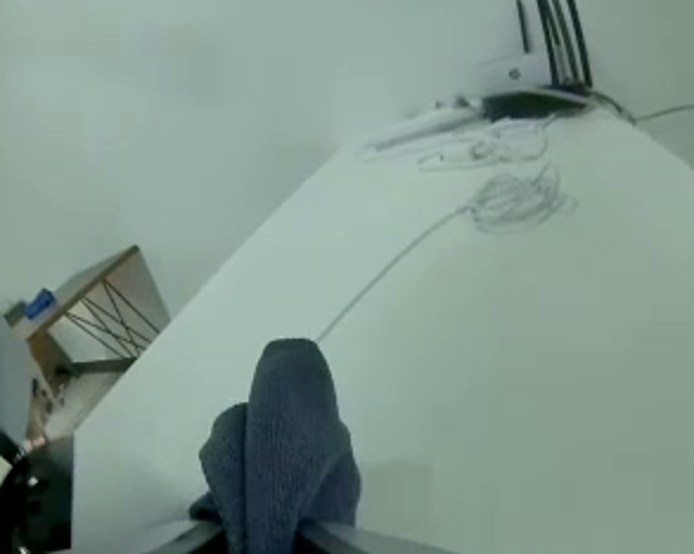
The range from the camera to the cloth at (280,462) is 3.5 inches.
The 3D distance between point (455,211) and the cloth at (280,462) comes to 14.1 inches.
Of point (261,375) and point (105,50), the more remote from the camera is point (105,50).
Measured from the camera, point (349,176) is 27.8 inches away.
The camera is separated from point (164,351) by 14.1 inches.
